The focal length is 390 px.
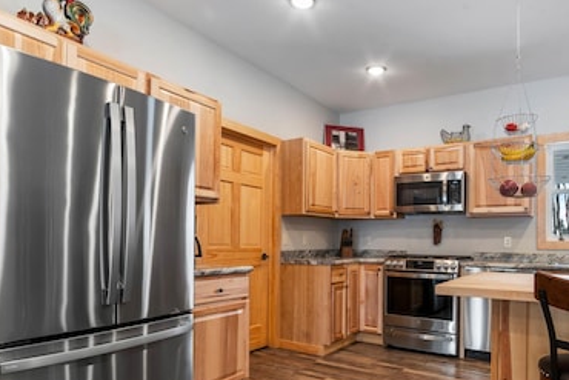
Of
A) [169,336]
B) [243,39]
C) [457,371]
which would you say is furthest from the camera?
[243,39]

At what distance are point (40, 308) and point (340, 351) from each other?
9.37 ft

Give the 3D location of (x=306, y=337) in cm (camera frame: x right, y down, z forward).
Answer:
(24, 149, 375)

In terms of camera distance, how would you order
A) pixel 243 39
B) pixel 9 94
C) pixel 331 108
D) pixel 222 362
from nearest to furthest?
pixel 9 94, pixel 222 362, pixel 243 39, pixel 331 108

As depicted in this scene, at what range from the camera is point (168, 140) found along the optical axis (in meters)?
2.18

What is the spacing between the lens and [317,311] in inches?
146

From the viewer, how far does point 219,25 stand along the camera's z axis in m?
3.42

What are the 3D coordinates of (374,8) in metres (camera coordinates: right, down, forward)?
(0.68, -1.29, 2.97)

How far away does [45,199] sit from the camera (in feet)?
5.66

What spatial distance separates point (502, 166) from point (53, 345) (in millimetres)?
3875

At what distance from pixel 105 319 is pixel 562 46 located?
396cm

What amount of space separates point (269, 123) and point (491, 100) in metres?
2.46

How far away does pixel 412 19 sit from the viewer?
306 centimetres

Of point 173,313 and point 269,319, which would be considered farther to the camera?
point 269,319

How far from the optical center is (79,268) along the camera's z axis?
5.84 ft

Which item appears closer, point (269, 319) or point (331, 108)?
point (269, 319)

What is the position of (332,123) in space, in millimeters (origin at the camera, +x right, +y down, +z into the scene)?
(695, -846, 5339)

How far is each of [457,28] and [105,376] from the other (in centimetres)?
332

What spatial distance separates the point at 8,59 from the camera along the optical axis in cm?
172

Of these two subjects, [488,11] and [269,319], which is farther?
[269,319]

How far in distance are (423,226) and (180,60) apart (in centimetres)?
303

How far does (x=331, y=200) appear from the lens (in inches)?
172

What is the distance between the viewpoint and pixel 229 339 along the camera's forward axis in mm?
2641
